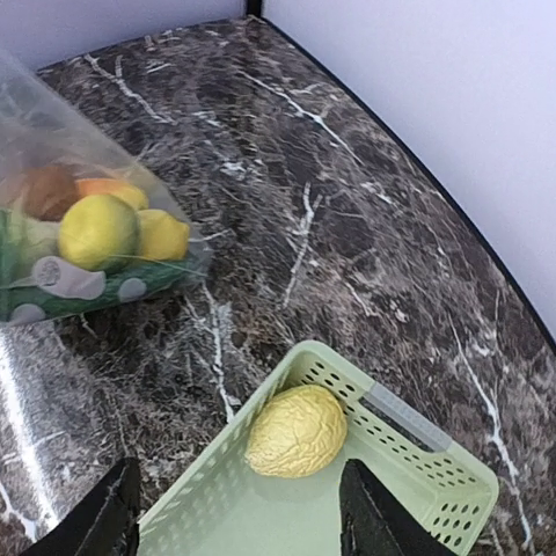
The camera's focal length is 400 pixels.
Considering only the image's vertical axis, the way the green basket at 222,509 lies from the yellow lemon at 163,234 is down.
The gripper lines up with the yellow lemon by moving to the left.
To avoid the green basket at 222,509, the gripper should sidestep right.
